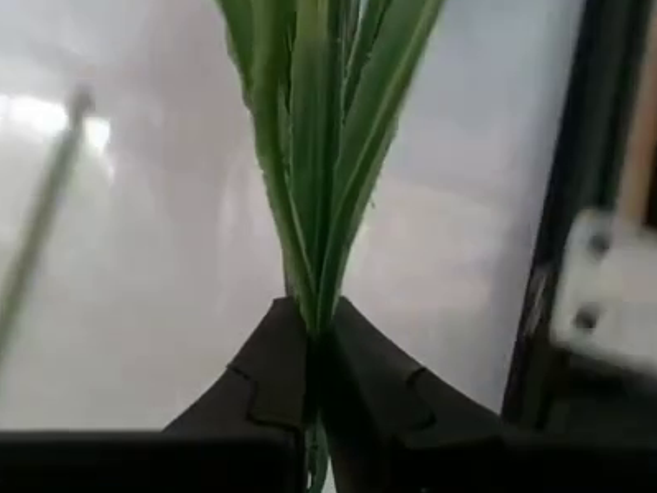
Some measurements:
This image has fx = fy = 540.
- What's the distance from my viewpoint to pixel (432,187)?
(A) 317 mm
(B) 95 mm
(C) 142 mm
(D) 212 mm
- (D)
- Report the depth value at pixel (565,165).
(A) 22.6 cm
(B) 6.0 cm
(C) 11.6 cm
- (A)
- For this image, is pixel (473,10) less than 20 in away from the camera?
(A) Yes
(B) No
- (A)
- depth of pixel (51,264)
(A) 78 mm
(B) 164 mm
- (B)
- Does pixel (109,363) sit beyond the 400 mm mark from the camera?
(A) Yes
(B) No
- (B)
